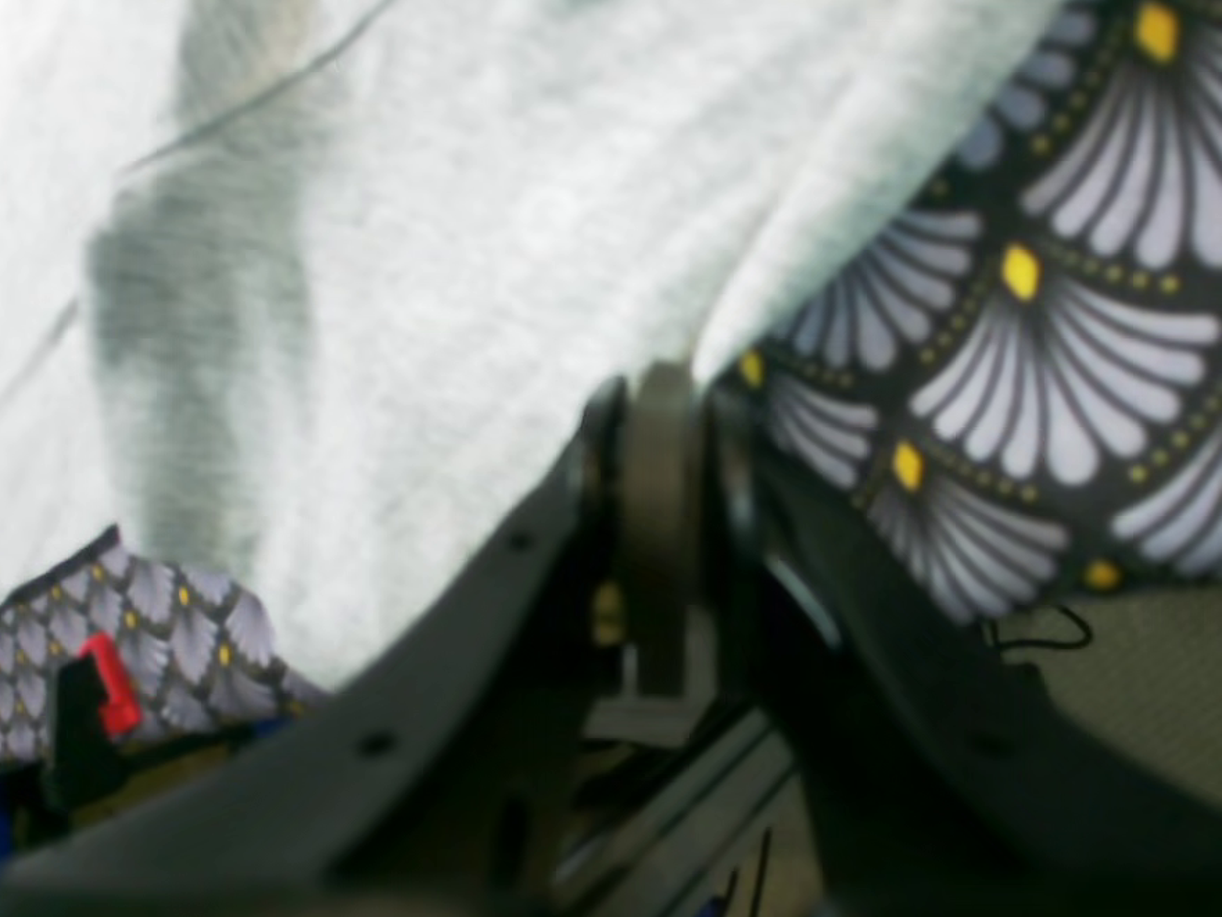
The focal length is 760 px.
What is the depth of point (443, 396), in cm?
14.2
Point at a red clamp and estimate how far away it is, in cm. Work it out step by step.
Location: (118, 713)
Edge pixels: (94, 633), (127, 732)
Size in pixels = √((127 - 94)² + (732 - 633)²) = 104 px
Physical size ≈ 3.6 cm
Depth = focal length × physical size / size in pixels = 760 × 3.6 / 104 = 26.3 cm
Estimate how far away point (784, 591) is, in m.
0.083
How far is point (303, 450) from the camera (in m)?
0.168
